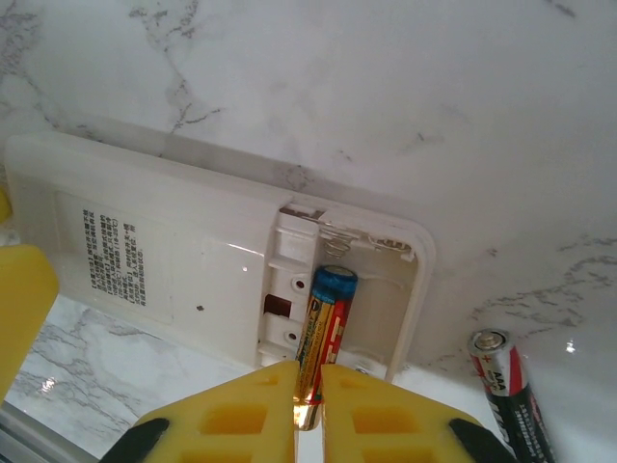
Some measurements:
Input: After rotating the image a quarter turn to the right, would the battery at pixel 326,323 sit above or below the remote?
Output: below
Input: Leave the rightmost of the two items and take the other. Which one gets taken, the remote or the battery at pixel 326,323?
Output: the remote
